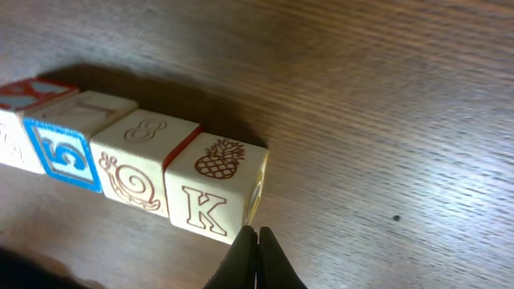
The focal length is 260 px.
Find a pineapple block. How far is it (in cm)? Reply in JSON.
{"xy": [214, 172], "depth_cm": 9.2}
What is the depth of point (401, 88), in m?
0.09
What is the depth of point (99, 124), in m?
0.10
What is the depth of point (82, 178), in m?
0.11
